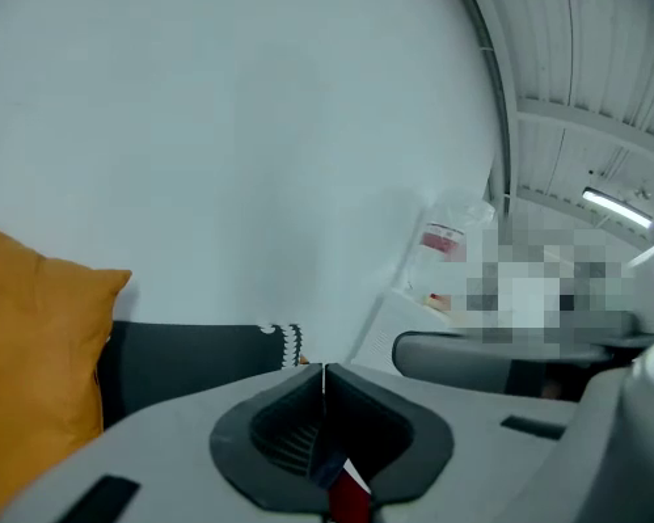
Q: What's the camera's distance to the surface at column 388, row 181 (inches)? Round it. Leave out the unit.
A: 27
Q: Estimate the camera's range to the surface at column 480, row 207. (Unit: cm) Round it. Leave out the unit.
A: 68
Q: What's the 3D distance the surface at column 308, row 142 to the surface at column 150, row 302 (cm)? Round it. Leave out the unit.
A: 53
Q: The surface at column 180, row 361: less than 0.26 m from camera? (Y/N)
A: N
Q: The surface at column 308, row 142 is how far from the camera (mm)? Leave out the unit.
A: 453
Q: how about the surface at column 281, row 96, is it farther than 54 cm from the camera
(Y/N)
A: N
